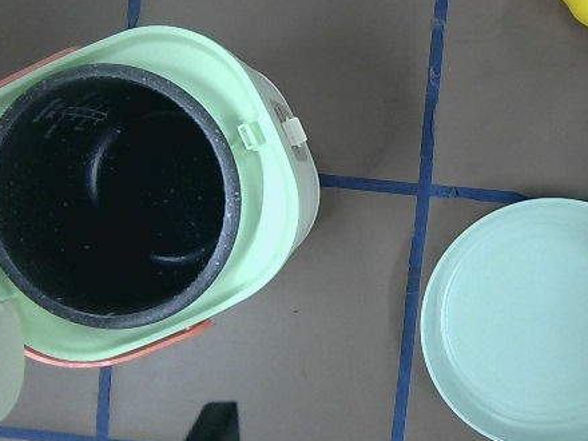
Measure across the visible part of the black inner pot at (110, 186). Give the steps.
Physical size ≈ 14.3 cm
Edges: (109, 64), (109, 326)
Apparent size = 326 - 64 = 262 px
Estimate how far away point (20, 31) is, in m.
0.503
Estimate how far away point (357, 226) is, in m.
0.506
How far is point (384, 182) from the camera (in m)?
0.504
